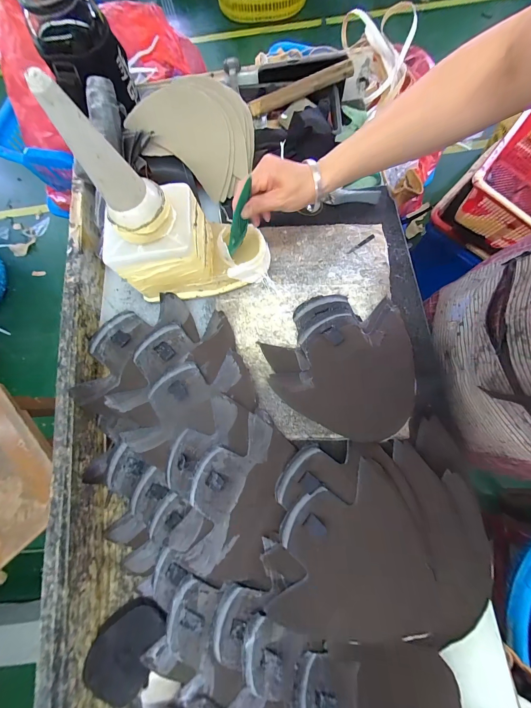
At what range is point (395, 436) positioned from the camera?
37.7cm

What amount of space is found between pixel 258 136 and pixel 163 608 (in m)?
0.73

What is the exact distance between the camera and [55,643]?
1.061 feet

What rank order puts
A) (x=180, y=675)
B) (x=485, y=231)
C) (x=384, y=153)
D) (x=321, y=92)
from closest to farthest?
(x=384, y=153) → (x=180, y=675) → (x=321, y=92) → (x=485, y=231)

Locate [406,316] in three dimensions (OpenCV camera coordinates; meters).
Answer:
(0.221, -0.059, 0.428)

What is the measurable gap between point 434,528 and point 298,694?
25.1 cm

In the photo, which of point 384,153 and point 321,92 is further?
point 321,92

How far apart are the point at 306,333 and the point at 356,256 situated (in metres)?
0.16

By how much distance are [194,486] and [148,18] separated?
3.675ft

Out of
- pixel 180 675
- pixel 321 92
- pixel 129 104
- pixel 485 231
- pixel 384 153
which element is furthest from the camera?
pixel 485 231

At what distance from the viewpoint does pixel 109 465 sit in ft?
1.34

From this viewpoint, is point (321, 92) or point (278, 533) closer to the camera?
point (278, 533)

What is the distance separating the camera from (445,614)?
33.6 cm

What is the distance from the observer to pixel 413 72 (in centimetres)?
72.5

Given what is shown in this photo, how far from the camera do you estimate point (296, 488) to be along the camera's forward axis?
1.203 feet

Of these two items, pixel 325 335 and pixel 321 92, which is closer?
pixel 325 335

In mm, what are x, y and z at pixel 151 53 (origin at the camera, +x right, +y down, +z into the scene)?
(-302, -795, 718)

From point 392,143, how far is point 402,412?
332 millimetres

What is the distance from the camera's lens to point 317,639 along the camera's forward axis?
1.099ft

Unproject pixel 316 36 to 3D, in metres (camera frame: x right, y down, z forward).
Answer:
(0.339, -2.120, 1.800)

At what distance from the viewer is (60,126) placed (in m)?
0.22

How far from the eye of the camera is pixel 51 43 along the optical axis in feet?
1.20

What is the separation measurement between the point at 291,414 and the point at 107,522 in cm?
32.2
